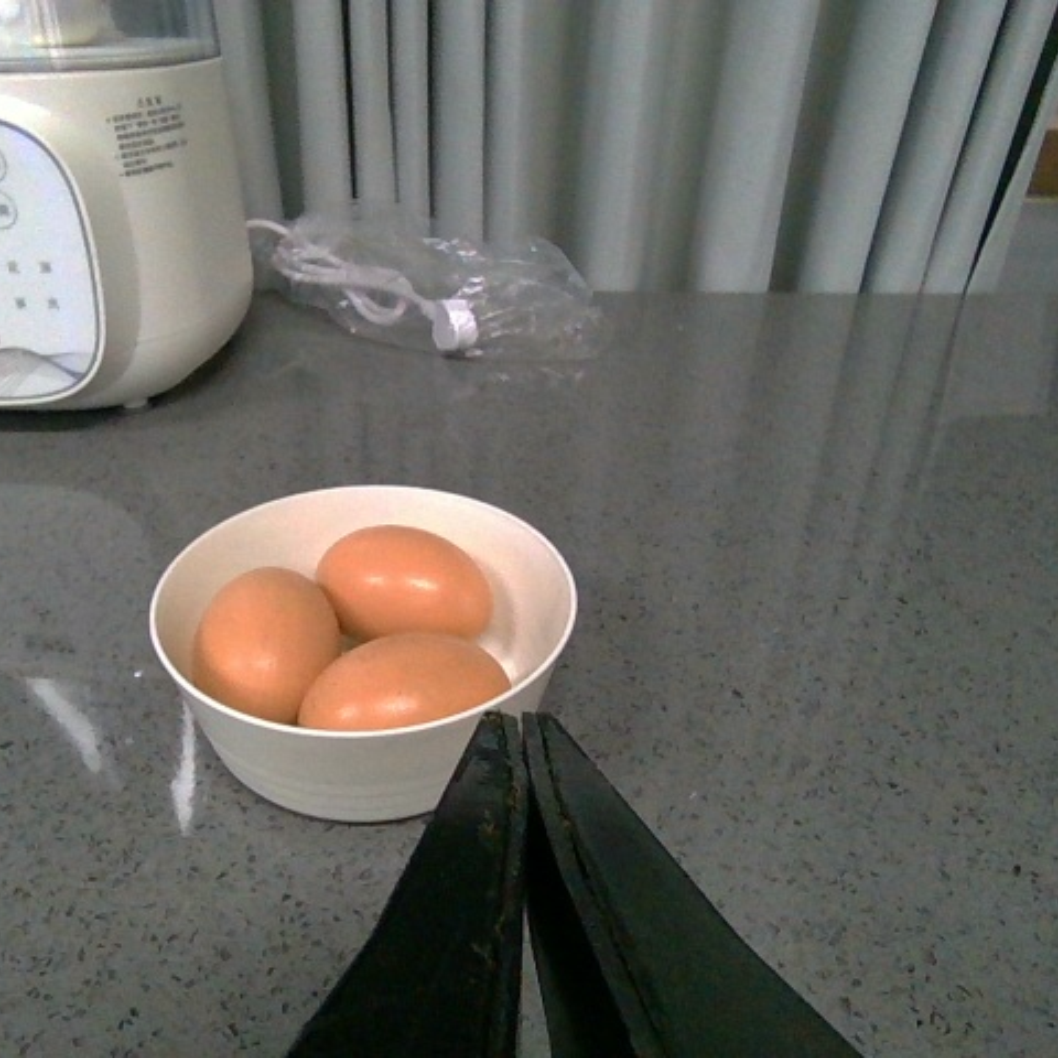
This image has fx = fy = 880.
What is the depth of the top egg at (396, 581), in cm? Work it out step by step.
Actual span ≈ 5.3 cm
Edge pixels: (318, 581), (488, 581)
Span in pixels = 488 - 318 = 170 px
Depth = focal length * actual span / span in pixels = 880 * 5.3 / 170 = 27.4 cm
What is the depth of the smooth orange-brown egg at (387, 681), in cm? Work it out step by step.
Actual span ≈ 5.1 cm
Edge pixels: (307, 695), (499, 663)
Span in pixels = sqrt((499 - 307)^2 + (695 - 663)^2) = 195 px
Depth = focal length * actual span / span in pixels = 880 * 5.1 / 195 = 23.0 cm
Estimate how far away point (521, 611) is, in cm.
27.1
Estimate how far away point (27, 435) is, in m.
0.452
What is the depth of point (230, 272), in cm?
49.8
